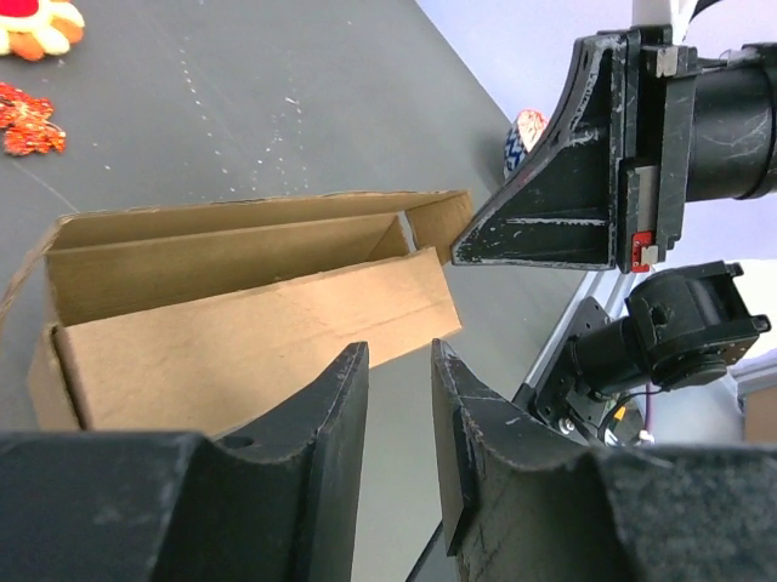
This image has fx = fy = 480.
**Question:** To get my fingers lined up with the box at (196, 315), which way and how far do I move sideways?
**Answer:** Left: 73 mm.

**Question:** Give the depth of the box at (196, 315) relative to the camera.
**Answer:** ~170 mm.

